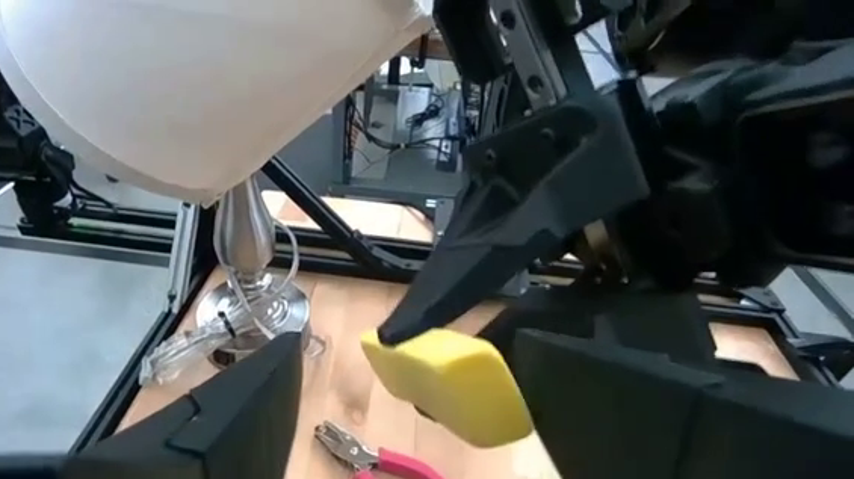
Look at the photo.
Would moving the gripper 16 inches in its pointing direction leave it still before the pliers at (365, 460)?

no

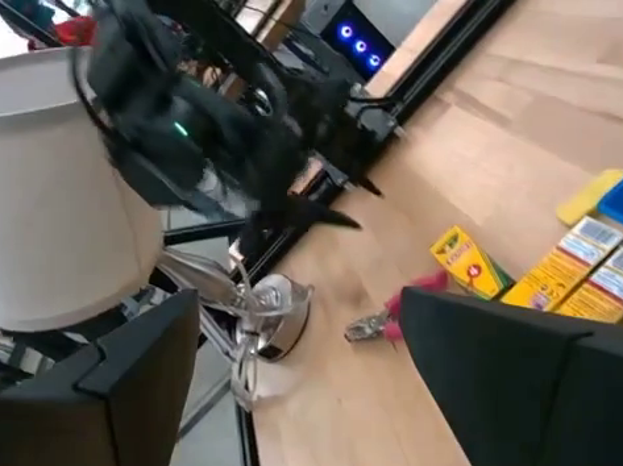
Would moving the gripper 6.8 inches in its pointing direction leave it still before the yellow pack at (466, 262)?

yes

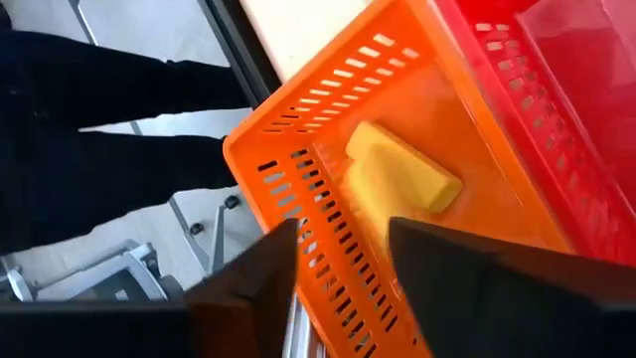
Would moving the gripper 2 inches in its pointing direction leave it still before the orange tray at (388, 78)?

yes

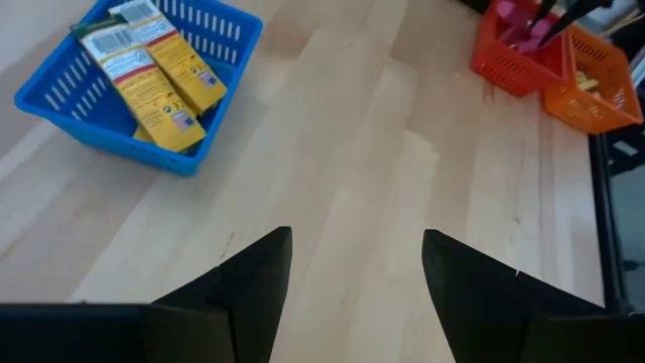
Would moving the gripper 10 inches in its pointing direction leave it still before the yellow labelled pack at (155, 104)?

no

